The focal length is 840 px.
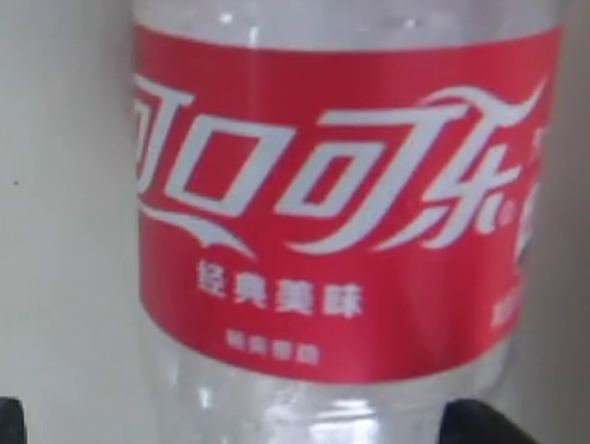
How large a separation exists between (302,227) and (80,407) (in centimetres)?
10.1

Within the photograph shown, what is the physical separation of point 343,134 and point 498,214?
27 millimetres

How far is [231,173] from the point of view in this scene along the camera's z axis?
110mm

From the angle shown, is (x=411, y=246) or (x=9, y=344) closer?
(x=411, y=246)

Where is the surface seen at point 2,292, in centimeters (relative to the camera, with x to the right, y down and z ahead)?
(-6.2, 1.5, 17.5)

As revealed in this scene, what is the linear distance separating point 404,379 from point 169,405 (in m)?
0.09

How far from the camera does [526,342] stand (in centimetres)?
18.9

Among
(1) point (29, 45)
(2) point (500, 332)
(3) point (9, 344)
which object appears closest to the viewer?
(2) point (500, 332)

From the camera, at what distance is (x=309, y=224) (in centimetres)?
10.9

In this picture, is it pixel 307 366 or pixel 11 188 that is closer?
pixel 307 366

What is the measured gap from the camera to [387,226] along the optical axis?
0.358ft

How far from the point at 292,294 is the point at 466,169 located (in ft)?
0.09

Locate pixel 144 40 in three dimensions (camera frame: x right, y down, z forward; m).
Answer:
(-0.021, -0.025, 0.116)

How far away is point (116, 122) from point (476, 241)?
0.08 metres

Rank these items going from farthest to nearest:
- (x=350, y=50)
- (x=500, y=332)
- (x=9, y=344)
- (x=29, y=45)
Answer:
(x=9, y=344) > (x=29, y=45) > (x=500, y=332) > (x=350, y=50)

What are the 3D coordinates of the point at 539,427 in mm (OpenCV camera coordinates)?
(56, 47, 198)

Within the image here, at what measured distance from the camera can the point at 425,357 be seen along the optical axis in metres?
0.12

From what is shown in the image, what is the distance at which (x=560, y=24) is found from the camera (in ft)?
0.50

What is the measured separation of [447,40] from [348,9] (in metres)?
0.01

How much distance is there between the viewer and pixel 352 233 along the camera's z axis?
0.11m

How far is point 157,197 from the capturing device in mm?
121

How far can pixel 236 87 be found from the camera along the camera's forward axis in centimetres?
10.6
